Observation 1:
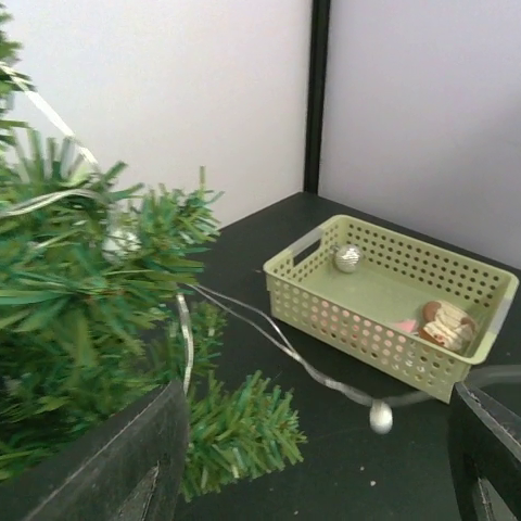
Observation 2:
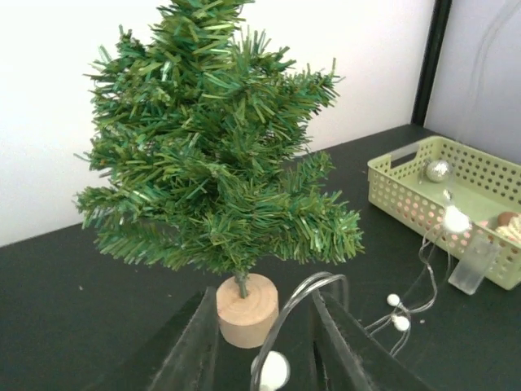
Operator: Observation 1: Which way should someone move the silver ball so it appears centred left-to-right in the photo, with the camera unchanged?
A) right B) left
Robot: B
